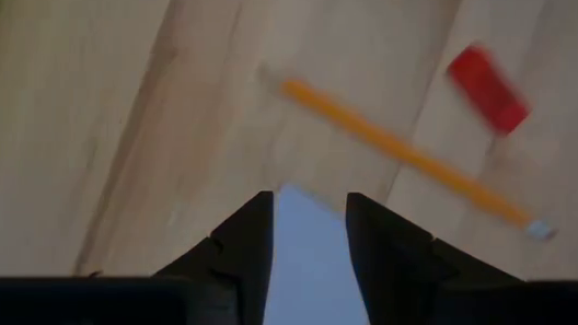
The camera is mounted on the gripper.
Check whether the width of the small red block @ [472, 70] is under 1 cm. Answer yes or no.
no
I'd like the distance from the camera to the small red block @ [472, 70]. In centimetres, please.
Somewhere near 19.2 cm.
